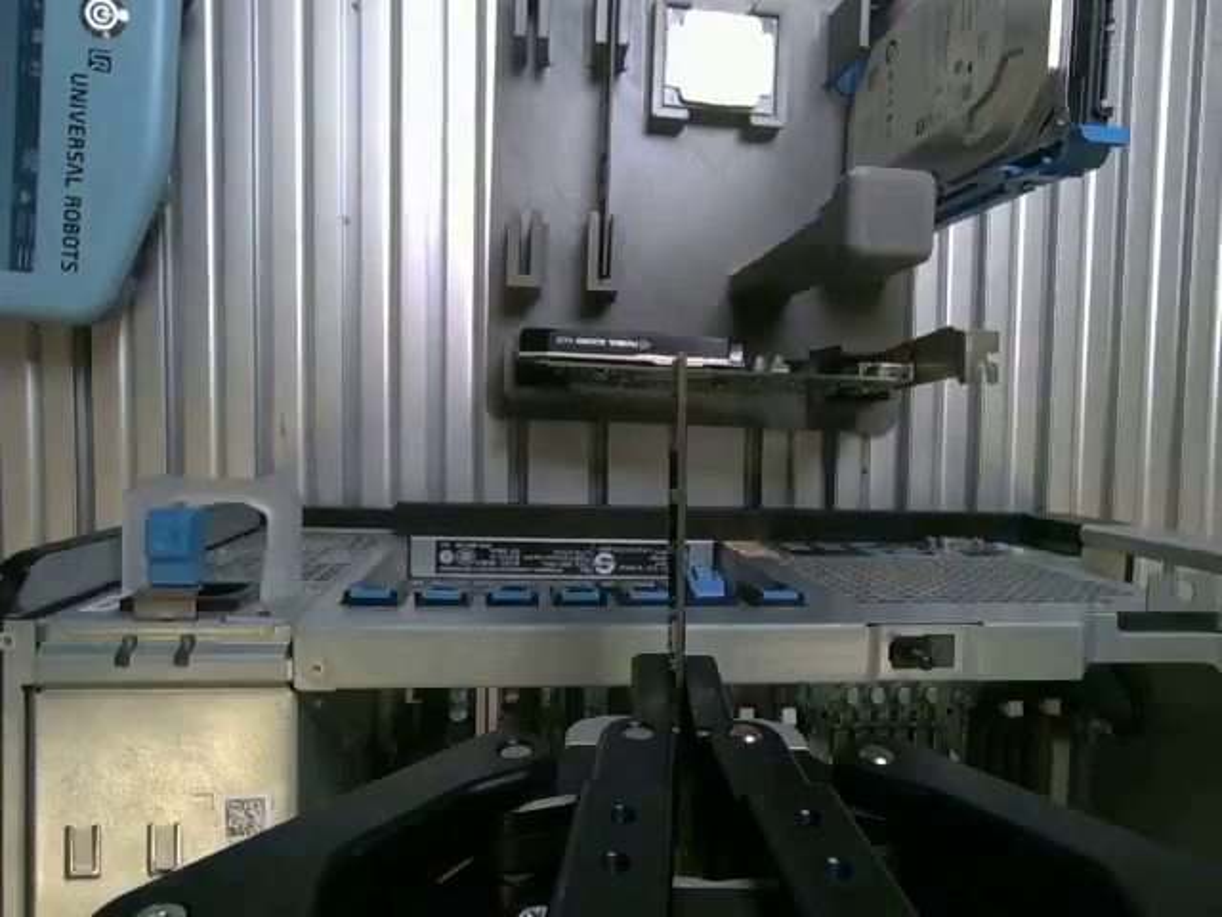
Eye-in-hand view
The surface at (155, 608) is 16.1 cm above the table.
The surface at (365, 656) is 16.9 cm above the table.
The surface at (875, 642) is 16.9 cm above the table.
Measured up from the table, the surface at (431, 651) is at 16.9 cm.
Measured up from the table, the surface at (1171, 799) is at 8.6 cm.
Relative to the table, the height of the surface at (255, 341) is 0.0 cm.
